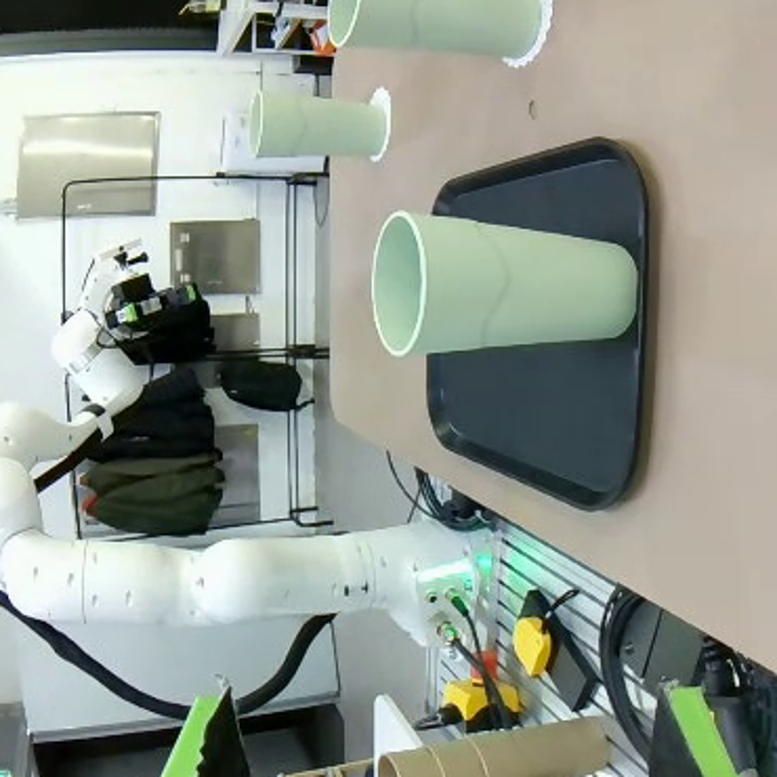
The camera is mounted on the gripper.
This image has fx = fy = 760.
the tray cup at (507,284) aperture needed - 75 millimeters
the tray cup at (507,284) camera distance - 425 millimeters
the tray cup at (507,284) real-world length - 172 millimeters
